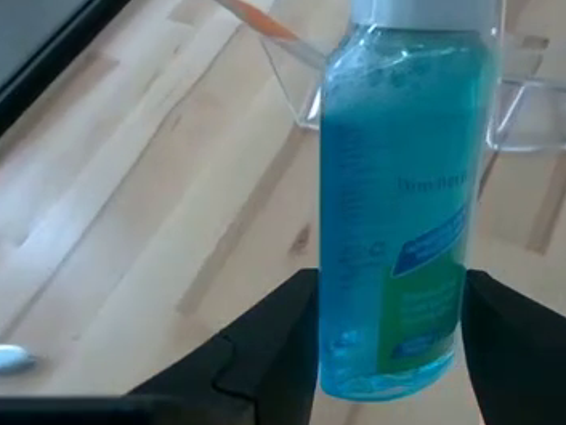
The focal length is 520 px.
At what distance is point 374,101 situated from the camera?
0.252 feet

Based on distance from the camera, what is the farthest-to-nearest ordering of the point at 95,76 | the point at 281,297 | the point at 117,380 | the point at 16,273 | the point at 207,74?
the point at 95,76 > the point at 207,74 > the point at 16,273 > the point at 117,380 > the point at 281,297

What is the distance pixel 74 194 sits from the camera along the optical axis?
0.38 metres

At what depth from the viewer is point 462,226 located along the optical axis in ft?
0.29

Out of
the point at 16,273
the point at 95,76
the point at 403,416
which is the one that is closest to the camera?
the point at 403,416

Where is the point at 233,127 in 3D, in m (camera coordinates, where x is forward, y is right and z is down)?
(0.370, -0.034, -0.060)

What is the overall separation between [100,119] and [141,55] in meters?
0.07

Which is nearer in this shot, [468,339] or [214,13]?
[468,339]

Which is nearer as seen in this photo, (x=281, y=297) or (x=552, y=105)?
(x=281, y=297)

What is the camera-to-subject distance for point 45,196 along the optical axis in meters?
0.39

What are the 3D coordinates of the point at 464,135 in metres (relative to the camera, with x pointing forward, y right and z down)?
(0.080, 0.029, -0.012)

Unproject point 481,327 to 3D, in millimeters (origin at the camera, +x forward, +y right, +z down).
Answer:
(89, 35, 21)

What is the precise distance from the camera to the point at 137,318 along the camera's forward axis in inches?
12.37

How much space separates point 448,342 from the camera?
0.317 feet

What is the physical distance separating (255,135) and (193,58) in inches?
4.19

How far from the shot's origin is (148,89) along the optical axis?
0.41m

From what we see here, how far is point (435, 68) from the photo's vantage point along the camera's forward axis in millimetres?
74

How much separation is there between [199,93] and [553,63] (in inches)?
9.87

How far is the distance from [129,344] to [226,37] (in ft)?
0.81

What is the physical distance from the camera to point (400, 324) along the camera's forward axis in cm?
9.0

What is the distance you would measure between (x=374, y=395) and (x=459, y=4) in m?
0.07

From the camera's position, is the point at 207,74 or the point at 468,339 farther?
the point at 207,74
